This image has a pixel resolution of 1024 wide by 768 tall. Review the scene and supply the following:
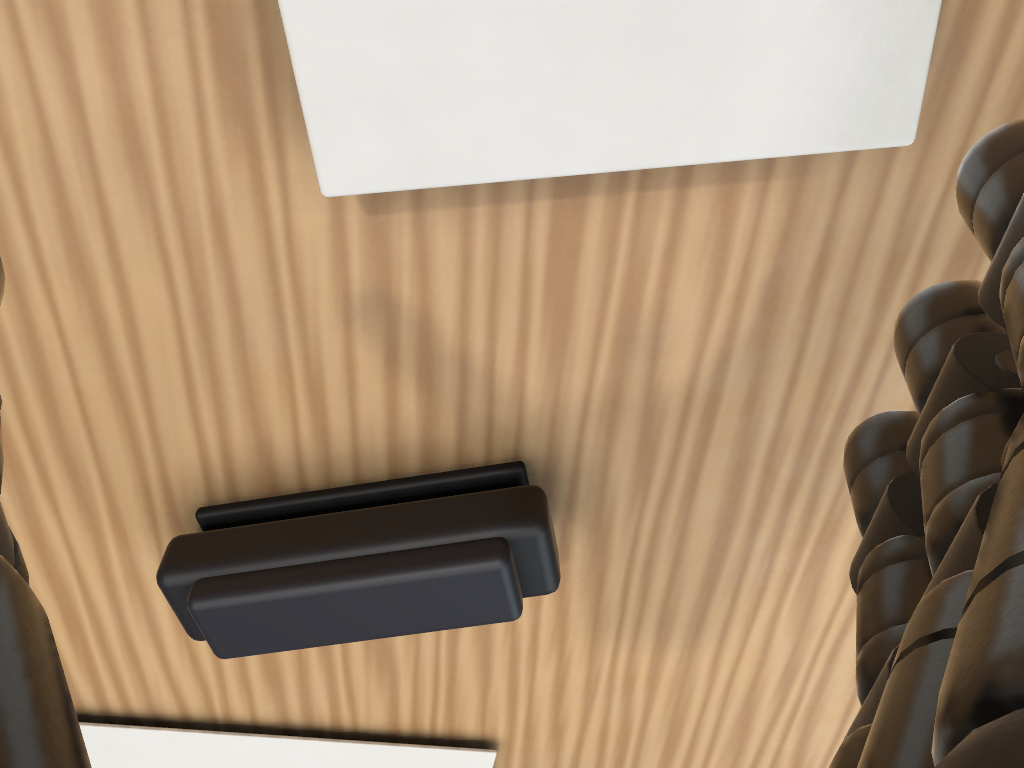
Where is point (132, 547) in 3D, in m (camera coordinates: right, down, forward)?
(-0.213, 0.092, 0.494)

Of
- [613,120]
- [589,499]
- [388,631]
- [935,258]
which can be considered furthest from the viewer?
[589,499]

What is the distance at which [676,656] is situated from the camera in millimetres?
565

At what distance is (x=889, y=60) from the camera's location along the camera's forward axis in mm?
303

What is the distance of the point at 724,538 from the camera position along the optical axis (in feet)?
1.65

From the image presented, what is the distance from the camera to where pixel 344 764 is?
0.61 metres

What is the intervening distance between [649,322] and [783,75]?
0.14 metres

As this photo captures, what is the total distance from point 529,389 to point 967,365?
0.31 metres

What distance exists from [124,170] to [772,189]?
10.75 inches

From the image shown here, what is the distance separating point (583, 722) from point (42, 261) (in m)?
0.44

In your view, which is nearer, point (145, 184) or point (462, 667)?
point (145, 184)

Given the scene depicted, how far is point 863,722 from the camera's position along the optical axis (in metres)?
0.13

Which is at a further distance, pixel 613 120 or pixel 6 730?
pixel 613 120

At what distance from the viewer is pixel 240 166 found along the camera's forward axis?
366mm

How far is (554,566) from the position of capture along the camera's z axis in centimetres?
44.0

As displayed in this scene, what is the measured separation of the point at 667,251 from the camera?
394 mm

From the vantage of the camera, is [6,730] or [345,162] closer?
[6,730]

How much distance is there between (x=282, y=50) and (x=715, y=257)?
202mm

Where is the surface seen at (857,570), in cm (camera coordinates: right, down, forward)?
(6.4, 3.5, 16.4)

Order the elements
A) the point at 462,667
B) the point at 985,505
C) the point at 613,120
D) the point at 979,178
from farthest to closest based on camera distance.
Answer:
the point at 462,667
the point at 613,120
the point at 979,178
the point at 985,505

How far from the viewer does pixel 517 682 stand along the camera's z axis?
0.58 metres

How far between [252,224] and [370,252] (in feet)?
0.17

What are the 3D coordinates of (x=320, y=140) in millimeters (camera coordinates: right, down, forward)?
(-68, -87, 314)
